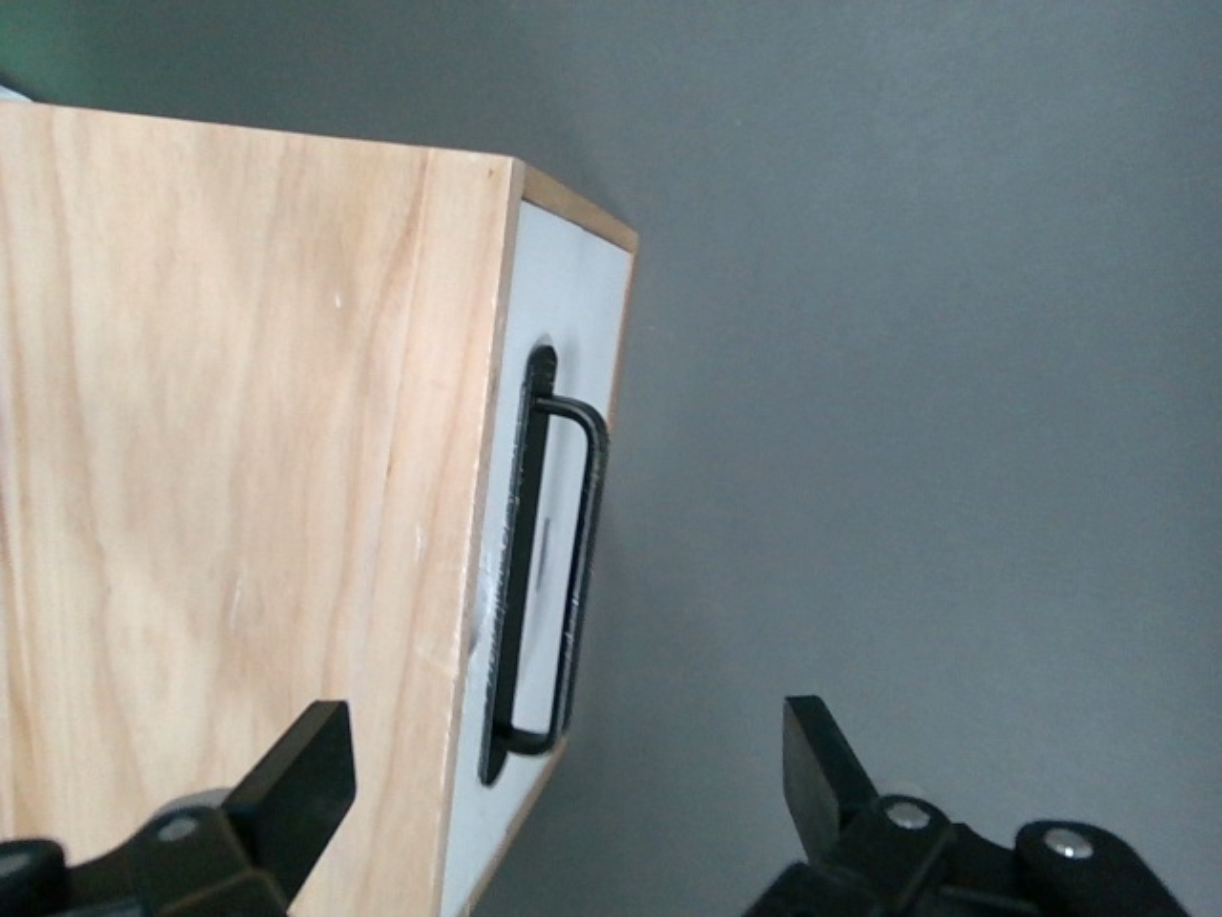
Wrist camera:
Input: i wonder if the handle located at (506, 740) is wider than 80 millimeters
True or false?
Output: False
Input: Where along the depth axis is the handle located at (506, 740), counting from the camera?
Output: The handle located at (506, 740) has a depth from the camera of 34.1 centimeters.
